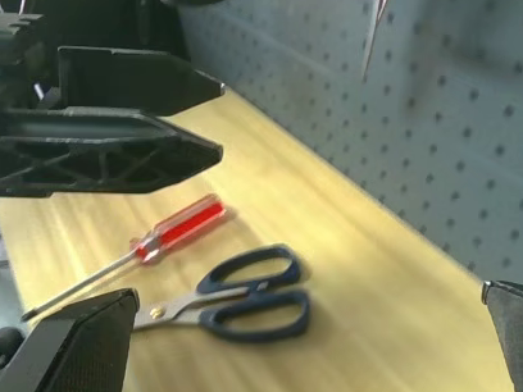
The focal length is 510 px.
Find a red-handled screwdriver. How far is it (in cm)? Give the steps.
Position in the image: (205, 212)
Endpoints: (25, 320), (222, 203)
Size in the image = sqrt((222 - 25)^2 + (320 - 203)^2) = 229 px
Physical size: about 17.1 cm
Distance from the camera = focal length * physical size / size in the image = 510 * 17.1 / 229 = 38.1 cm
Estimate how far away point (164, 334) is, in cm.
32.4
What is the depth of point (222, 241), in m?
0.382
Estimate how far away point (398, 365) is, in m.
0.284
